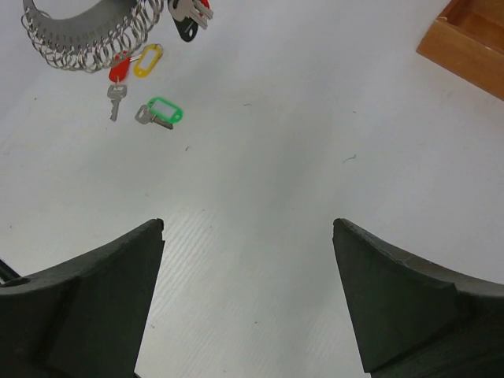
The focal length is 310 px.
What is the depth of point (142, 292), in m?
0.12
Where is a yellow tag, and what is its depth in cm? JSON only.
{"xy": [153, 51], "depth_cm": 40.1}
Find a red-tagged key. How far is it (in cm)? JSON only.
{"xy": [118, 74], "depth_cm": 39.4}
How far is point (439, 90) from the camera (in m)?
0.35
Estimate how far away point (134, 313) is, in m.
0.11
